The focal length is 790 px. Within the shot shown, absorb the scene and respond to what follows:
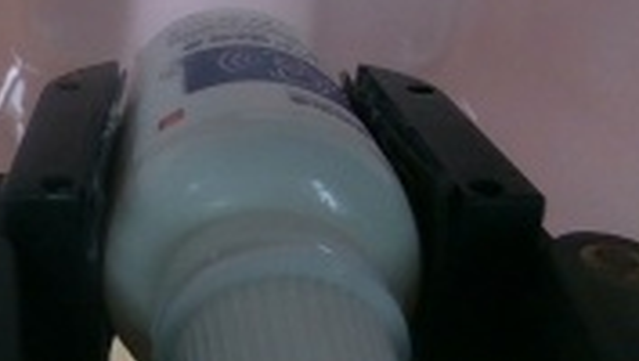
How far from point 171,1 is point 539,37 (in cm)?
12.1

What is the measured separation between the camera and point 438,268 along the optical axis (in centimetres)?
8.2

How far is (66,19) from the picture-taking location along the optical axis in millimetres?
231

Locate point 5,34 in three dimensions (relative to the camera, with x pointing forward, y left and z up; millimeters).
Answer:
(227, 97, 45)

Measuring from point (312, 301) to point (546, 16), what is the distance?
225 mm

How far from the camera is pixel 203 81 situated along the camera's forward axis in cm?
8.4

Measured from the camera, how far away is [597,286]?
0.245 feet

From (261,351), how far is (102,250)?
0.90 inches

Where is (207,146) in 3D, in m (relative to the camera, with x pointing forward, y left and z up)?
(0.074, 0.011, 0.003)

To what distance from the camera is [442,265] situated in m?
0.08

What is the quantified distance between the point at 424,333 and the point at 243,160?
0.03 metres

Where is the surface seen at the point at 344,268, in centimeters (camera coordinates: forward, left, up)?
(7.0, -0.2, -0.7)

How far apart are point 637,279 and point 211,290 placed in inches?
1.46

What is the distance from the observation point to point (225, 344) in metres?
0.06

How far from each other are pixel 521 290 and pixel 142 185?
0.125ft

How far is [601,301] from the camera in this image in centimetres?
7.3

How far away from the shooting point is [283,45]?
0.311 ft

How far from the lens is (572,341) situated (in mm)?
71
